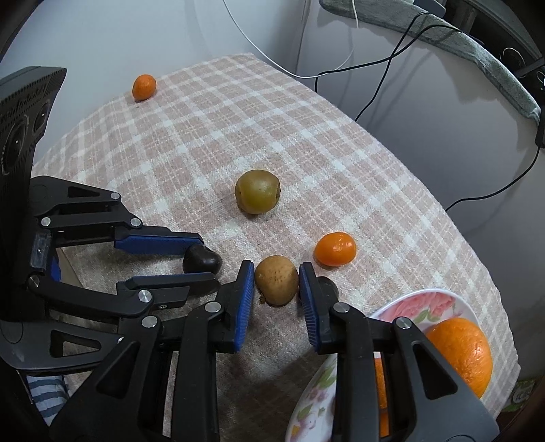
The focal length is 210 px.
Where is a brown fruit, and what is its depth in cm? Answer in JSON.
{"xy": [277, 279], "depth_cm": 11.4}
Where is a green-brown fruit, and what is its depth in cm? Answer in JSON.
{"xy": [258, 187], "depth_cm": 13.9}
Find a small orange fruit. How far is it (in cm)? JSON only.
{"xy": [144, 85], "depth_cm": 20.7}
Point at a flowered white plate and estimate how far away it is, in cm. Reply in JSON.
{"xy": [428, 307], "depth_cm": 10.7}
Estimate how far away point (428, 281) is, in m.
0.144
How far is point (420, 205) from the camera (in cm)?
18.1
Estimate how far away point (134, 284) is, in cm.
8.3
